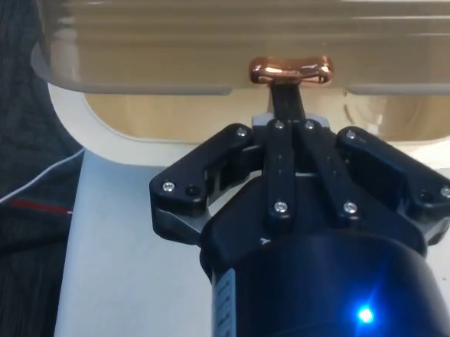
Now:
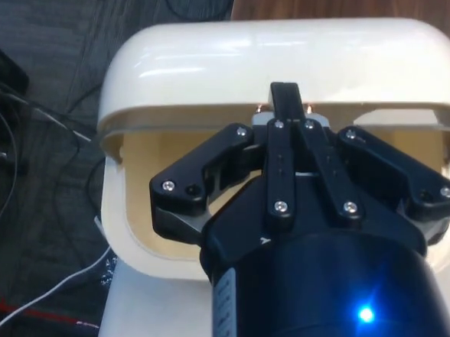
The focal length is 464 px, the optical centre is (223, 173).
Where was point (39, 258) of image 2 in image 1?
[20, 146]
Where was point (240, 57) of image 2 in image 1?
out of view
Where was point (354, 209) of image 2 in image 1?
moved
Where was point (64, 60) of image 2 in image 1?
out of view
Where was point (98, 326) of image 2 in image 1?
hidden
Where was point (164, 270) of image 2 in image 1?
[132, 160]
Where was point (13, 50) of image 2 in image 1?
out of view
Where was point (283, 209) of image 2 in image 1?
moved
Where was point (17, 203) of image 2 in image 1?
out of view
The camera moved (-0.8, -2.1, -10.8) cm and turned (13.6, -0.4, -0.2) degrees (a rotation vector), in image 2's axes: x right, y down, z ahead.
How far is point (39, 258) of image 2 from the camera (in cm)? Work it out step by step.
Match in image 1: (20, 146)
Lens distortion: small
With the camera's turn undone = (20, 146) rotated by (-13.6, 0.4, 0.2) degrees = (21, 256)
Parallax in x = 21 - 39 = -18 px
Pixels from centre = 21 - 223 = -202 px
Depth = (focal length * move right - pixels from centre * move ahead) / parallax = (464 * (-0.8) - (-202) * (-10.8)) / (-18) = (-371.2 - 2181.6) / (-18) = -2552.8 / (-18) = 141.8 cm
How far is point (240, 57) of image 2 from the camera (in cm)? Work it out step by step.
Match in image 1: out of view, so can't triangulate
Estimated depth ≈ 35.2 cm
